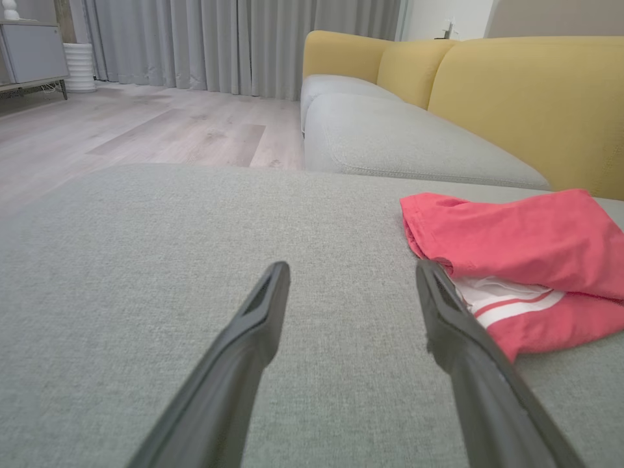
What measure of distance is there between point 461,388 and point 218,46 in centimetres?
389.8

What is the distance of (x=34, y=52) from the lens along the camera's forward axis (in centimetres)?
215.3

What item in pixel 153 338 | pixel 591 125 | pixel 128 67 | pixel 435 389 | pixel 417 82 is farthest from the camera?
pixel 128 67

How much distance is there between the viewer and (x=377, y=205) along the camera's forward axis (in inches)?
14.17

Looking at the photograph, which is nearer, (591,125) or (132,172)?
(132,172)

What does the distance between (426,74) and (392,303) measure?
1721mm

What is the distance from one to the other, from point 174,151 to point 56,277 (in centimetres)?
160.4

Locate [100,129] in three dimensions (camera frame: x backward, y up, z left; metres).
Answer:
(-1.925, 0.591, 1.185)

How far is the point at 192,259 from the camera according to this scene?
258 millimetres

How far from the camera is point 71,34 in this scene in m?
2.74

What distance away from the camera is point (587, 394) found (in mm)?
168

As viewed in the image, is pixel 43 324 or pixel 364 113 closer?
pixel 43 324

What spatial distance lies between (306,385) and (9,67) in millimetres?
2757

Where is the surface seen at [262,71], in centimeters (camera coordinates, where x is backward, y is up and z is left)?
(-344.5, 170.7, 50.2)

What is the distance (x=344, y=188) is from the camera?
1.325 feet

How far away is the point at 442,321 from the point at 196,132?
2193mm

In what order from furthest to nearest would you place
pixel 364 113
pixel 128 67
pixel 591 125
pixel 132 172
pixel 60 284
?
pixel 128 67, pixel 364 113, pixel 591 125, pixel 132 172, pixel 60 284

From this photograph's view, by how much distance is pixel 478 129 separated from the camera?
110.4cm

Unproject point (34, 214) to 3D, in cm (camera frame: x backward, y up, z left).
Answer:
(-33.0, 1.9, 26.6)

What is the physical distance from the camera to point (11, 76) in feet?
6.64

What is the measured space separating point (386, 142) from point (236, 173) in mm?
419

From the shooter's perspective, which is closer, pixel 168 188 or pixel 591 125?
pixel 168 188

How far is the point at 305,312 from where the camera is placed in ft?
0.70
